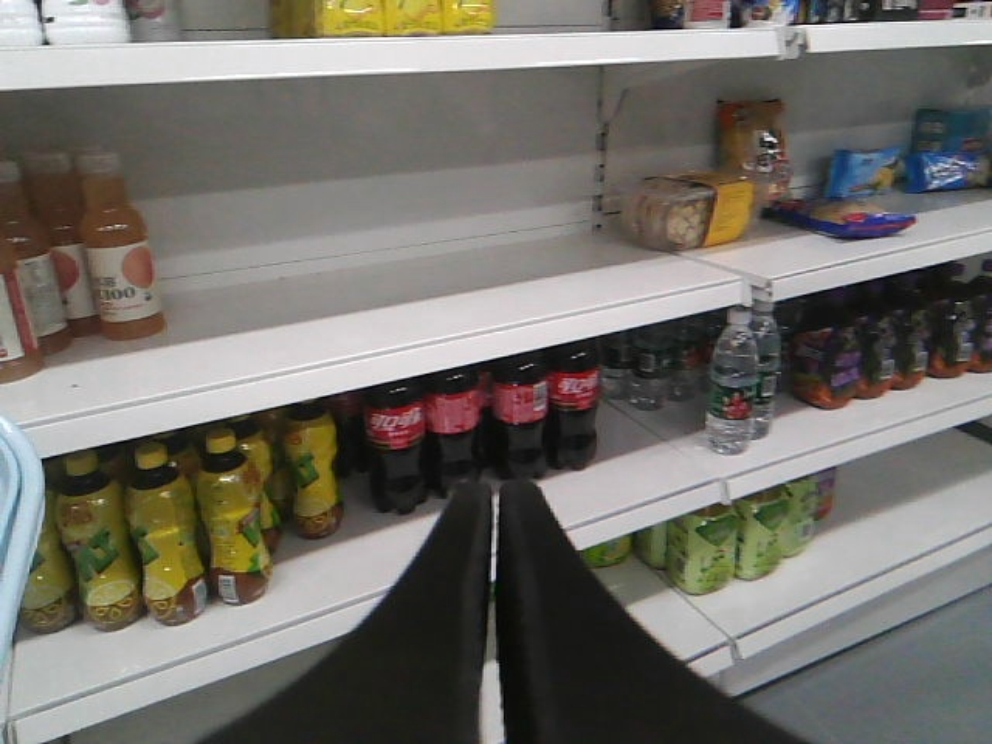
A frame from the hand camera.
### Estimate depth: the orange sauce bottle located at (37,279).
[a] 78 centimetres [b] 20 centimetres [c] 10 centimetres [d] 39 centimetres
a

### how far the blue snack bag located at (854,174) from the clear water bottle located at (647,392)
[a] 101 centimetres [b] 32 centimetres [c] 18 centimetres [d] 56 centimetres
d

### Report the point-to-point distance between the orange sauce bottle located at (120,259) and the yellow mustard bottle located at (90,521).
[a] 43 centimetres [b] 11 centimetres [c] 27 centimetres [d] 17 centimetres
c

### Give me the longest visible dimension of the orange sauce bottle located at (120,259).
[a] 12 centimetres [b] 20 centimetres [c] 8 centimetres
b

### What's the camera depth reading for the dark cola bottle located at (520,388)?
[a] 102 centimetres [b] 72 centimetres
a

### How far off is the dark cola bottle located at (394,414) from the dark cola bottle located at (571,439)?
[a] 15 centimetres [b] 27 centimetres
b

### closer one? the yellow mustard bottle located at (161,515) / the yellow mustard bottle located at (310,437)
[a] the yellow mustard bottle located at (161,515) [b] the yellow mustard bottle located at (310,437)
a

